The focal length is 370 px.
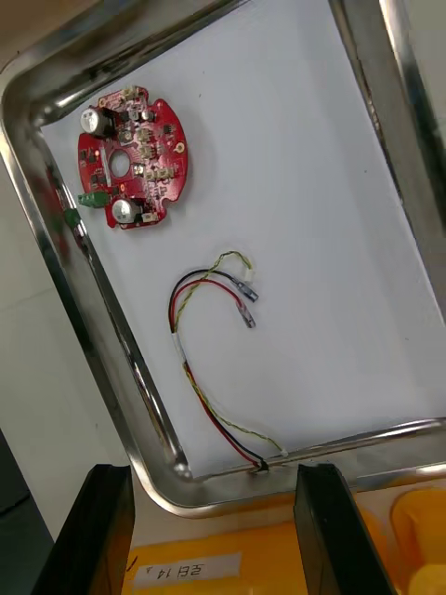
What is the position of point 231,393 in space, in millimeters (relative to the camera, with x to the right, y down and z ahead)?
(13, 73, 279)

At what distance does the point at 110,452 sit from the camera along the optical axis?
319 millimetres

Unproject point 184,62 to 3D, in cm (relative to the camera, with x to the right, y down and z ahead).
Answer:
(-2.0, -15.5, 24.1)

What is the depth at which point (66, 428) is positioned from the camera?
1.066ft

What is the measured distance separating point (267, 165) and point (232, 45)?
0.078 meters

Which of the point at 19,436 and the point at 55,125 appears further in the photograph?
the point at 19,436

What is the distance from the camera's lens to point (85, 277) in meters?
0.272

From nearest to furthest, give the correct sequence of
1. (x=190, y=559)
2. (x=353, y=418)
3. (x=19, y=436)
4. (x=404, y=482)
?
(x=404, y=482), (x=353, y=418), (x=190, y=559), (x=19, y=436)

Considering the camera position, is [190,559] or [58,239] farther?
[190,559]

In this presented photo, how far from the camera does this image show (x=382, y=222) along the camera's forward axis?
23.4 centimetres

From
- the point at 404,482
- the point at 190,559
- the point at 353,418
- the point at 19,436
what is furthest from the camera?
the point at 19,436

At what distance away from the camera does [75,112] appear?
10.41 inches

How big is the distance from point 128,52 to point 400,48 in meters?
0.166

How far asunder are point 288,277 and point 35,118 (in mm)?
215

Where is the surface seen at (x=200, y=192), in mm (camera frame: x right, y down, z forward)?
(-10, -73, 256)

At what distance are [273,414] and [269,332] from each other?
64 millimetres

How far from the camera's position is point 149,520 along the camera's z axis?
0.322 m

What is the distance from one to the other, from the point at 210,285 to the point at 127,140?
0.115 metres

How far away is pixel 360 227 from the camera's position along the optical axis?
23.7 cm

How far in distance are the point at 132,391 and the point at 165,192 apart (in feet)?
0.496

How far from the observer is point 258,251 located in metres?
0.254

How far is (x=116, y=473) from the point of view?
95mm

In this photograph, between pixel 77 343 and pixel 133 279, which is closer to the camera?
pixel 133 279
